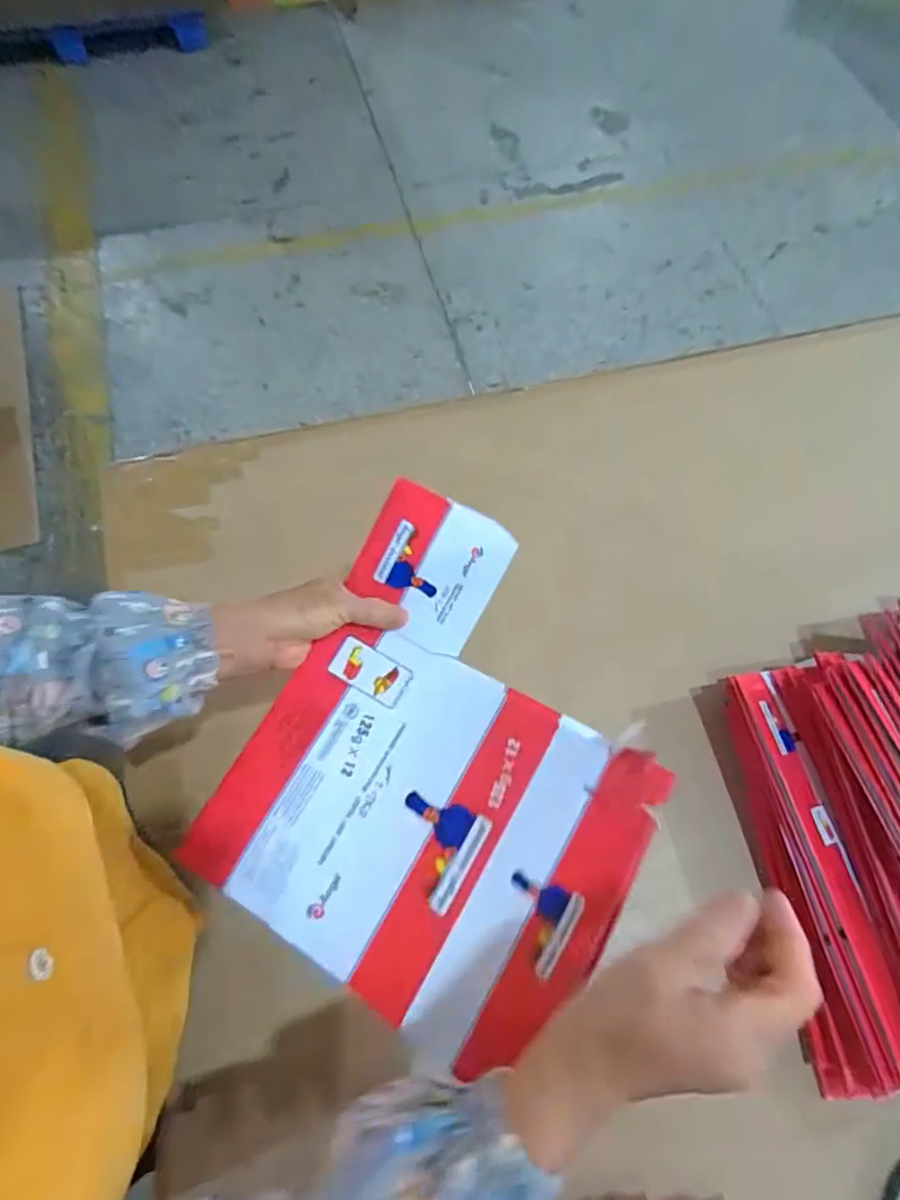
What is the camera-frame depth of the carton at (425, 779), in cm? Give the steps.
Edges: (516, 543), (280, 939)
Physical size across the view: about 34.3 cm
Size in pixels = sqrt((516 - 280)^2 + (939 - 543)^2) = 461 px
Focal length: about 590 px
Depth = focal length * physical size / size in pixels = 590 * 34.3 / 461 = 43.9 cm
